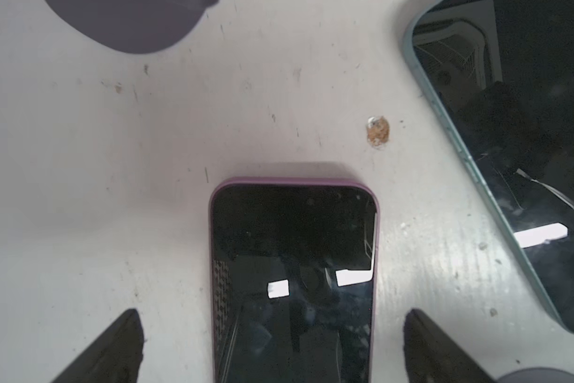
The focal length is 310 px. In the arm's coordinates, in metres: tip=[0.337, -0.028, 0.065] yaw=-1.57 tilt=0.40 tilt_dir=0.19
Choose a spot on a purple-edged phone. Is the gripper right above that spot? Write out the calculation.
Purple-edged phone: at (294, 277)
Spot straight below the gripper: (272, 259)
Offset right in the image ≈ 0.009 m
Offset up in the image ≈ -0.007 m
Image right, in the arm's axes = (cos(yaw), sin(yaw)) = (cos(-1.57), sin(-1.57)) = (0.001, -1.000)
Image up, in the arm's axes = (-sin(yaw), cos(yaw)) = (1.000, 0.001)
Move = offset right * image right + offset up * image up = 0.009 * (0.001, -1.000) + (-0.007) * (1.000, 0.001) = (-0.007, -0.009) m
Target = tip + move = (0.337, -0.028) + (-0.007, -0.009) = (0.330, -0.037) m
Length of the move = sqrt((-0.007)^2 + (-0.009)^2) = 0.011 m
Lined up (within 0.02 m)? 0.011 < 0.02, so yes
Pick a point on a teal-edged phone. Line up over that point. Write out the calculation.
Teal-edged phone: at (562, 130)
Spot straight below the gripper: (272, 259)
Offset right in the image ≈ 0.118 m
Offset up in the image ≈ 0.055 m
Image right, in the arm's axes = (cos(yaw), sin(yaw)) = (cos(-1.57), sin(-1.57)) = (0.001, -1.000)
Image up, in the arm's axes = (-sin(yaw), cos(yaw)) = (1.000, 0.001)
Move = offset right * image right + offset up * image up = 0.118 * (0.001, -1.000) + 0.055 * (1.000, 0.001) = (0.055, -0.118) m
Target = tip + move = (0.337, -0.028) + (0.055, -0.118) = (0.392, -0.146) m
Length of the move = sqrt(0.055^2 + (-0.118)^2) = 0.130 m
Lined up to begin with (within 0.02 m)? 0.130 >= 0.02, so no
